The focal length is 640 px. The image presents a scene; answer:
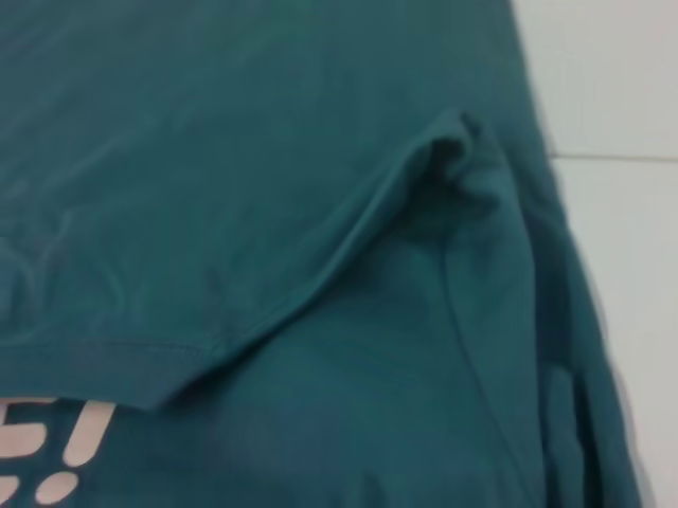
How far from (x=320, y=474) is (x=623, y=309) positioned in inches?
5.05

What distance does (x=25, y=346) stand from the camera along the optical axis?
0.856ft

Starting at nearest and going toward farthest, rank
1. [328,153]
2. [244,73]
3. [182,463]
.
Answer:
[182,463] < [328,153] < [244,73]

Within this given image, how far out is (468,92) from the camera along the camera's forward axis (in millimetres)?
329

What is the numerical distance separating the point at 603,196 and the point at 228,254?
0.164 m

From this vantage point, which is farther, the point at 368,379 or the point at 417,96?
the point at 417,96

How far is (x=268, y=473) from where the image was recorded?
0.219 meters

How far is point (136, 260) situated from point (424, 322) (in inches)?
5.08

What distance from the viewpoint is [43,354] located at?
0.257 m

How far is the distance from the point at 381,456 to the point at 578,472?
6.3 cm

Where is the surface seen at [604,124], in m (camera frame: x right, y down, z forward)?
(0.122, -0.063, 0.305)

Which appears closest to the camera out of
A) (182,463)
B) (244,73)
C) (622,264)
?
(182,463)

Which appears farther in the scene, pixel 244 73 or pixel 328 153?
pixel 244 73

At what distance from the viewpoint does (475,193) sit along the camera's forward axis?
27.3 cm

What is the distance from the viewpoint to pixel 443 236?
0.891 ft

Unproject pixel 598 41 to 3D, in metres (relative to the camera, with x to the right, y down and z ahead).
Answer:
(0.134, -0.114, 0.344)

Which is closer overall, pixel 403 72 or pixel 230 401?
pixel 230 401

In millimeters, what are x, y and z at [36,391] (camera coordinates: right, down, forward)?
(-117, 51, 246)

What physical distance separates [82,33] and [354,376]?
11.61 inches

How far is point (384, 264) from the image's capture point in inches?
10.54

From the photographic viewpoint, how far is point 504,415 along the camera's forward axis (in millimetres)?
223

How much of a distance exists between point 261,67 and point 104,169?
0.104 m

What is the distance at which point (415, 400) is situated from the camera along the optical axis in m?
0.230
